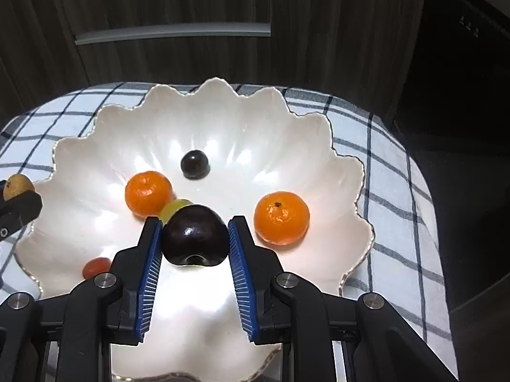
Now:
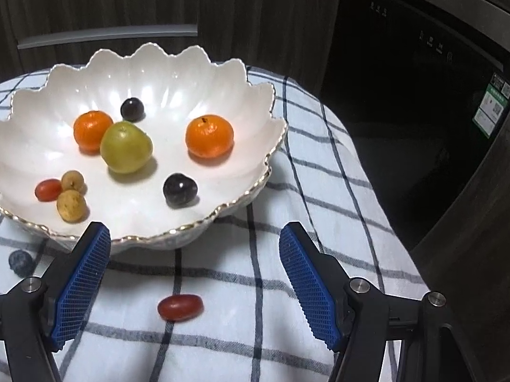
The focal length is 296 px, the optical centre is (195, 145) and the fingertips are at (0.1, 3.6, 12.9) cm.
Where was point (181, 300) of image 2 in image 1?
out of view
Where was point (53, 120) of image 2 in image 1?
[104, 171]
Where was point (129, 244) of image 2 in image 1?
[179, 379]
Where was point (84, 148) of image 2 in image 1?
[138, 216]
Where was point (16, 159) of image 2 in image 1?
[61, 229]
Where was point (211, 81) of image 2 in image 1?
[286, 141]
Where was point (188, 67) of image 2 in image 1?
[260, 118]
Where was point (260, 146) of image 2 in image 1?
[339, 242]
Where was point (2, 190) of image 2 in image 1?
[44, 277]
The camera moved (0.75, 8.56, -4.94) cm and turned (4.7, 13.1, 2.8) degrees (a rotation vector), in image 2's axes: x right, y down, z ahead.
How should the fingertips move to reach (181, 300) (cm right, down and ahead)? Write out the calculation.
In image 1: out of view, so can't triangulate
Depth ≈ 17.5 cm
Right of the camera ≈ -0.9 cm
Down from the camera ≈ 10.3 cm
Offset = (right, down, depth) − fingertips = (-0.9, 10.3, 17.5) − (0.1, 3.6, 12.9) = (-1.0, 6.7, 4.6) cm
Between the fingers? no
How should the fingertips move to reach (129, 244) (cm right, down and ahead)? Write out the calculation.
In image 1: (179, 379)
Lens distortion: too large to triangulate
Depth ≈ 16.4 cm
Right of the camera ≈ -3.9 cm
Down from the camera ≈ 5.9 cm
Offset = (right, down, depth) − fingertips = (-3.9, 5.9, 16.4) − (0.1, 3.6, 12.9) = (-4.0, 2.3, 3.5) cm
Between the fingers? no
